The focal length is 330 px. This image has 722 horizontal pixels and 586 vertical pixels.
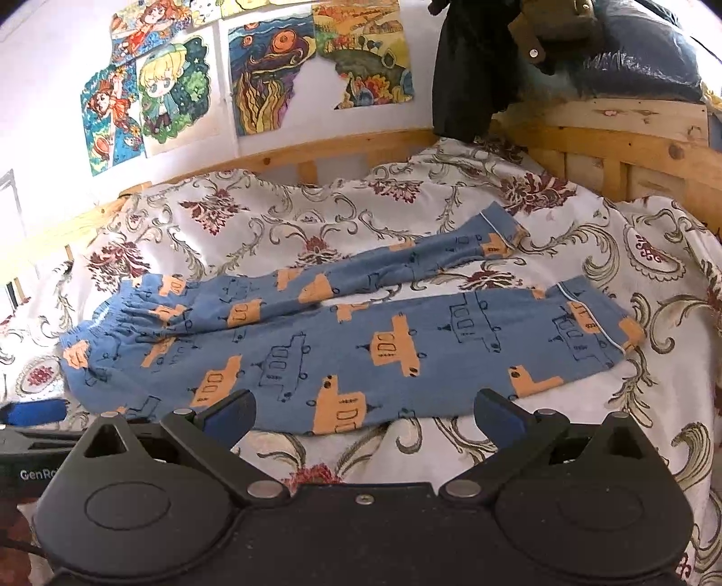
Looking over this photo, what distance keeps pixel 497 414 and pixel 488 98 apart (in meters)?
0.69

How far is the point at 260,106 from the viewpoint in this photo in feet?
2.65

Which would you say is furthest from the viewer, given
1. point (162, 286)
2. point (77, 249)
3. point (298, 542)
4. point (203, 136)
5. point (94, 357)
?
point (203, 136)

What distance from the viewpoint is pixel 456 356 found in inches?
11.36

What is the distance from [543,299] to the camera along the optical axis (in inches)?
13.08

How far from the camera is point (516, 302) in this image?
0.34 metres

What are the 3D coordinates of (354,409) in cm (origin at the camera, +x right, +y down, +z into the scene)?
(-0.8, 7.7, 25.6)

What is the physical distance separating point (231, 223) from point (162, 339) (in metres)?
0.30

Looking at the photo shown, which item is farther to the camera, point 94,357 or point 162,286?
point 162,286

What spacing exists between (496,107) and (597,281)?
48.0cm

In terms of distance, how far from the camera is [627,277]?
26.6 cm

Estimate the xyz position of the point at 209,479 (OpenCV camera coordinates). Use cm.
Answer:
(-3.0, 3.2, 5.4)

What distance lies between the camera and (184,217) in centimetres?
60.5

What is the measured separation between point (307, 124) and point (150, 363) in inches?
30.93

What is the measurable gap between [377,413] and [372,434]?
17mm

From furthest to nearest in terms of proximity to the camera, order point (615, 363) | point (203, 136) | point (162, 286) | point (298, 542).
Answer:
point (203, 136) → point (162, 286) → point (615, 363) → point (298, 542)

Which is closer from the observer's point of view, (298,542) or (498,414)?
(298,542)

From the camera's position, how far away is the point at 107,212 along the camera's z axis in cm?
68.3

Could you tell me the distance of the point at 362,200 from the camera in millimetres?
625

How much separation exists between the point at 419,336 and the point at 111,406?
330 millimetres

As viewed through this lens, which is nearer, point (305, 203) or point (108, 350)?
point (108, 350)

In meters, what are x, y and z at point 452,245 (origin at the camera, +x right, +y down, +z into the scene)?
(0.130, -0.096, 0.487)

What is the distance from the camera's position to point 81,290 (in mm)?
391
